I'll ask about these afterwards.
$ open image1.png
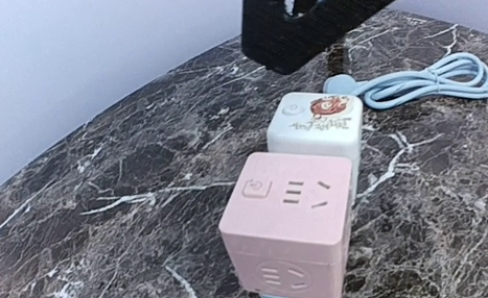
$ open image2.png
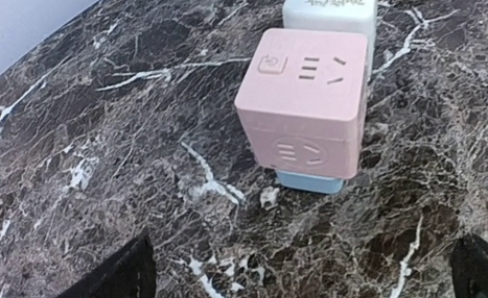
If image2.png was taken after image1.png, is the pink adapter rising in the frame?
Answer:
yes
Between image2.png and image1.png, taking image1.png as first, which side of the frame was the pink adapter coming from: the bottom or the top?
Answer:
the bottom
